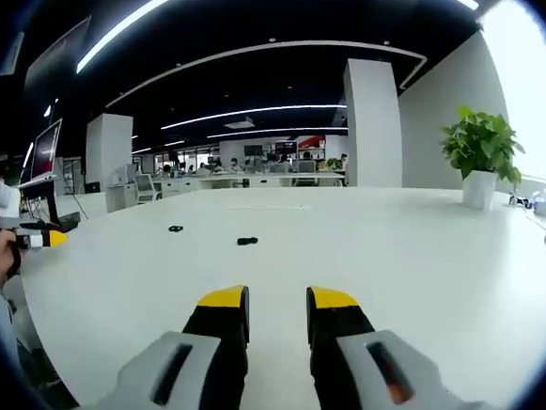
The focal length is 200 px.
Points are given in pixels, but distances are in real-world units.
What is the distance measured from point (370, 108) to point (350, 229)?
2.77 meters

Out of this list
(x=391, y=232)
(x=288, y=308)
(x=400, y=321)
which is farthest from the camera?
(x=391, y=232)

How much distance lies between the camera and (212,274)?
9.13 inches

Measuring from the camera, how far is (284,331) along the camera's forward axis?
0.438 feet

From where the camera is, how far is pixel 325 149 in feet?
15.72

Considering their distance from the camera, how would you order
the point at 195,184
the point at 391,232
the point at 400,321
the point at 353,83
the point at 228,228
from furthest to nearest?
the point at 195,184 > the point at 353,83 > the point at 228,228 > the point at 391,232 > the point at 400,321

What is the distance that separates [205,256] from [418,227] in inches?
15.89

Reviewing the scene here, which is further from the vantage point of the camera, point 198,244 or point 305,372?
point 198,244

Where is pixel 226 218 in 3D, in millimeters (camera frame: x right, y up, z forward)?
(-124, -36, 513)

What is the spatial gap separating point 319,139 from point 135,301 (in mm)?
5116

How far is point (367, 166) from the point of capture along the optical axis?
8.362 feet

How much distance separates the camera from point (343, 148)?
15.299 feet

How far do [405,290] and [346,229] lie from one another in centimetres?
20.8

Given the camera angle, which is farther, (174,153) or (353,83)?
(174,153)

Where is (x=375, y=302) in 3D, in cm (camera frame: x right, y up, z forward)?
(9.5, -9.1, 15.1)

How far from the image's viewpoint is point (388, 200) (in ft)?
1.94

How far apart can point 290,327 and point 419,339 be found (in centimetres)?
10.5

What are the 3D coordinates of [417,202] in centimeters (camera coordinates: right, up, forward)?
(47.8, 0.9, 53.2)

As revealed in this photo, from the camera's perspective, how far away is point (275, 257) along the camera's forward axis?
0.27 metres

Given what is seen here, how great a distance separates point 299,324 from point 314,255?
5.35 inches

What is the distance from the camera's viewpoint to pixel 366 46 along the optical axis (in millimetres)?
1918

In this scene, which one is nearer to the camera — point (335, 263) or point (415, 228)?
point (335, 263)

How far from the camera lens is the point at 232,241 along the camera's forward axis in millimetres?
344
